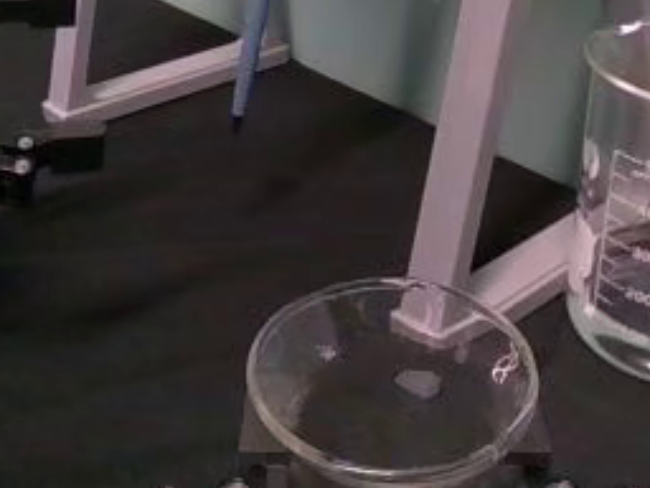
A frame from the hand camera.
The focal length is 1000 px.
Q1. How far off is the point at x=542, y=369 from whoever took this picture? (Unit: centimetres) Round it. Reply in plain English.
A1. The photo places the point at x=542, y=369 at a depth of 39 centimetres.

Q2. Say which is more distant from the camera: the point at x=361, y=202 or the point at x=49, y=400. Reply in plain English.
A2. Between the point at x=361, y=202 and the point at x=49, y=400, the object deeper in the scene is the point at x=361, y=202.

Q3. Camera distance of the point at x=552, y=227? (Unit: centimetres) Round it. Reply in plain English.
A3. Looking through the camera, the point at x=552, y=227 is about 45 centimetres away.

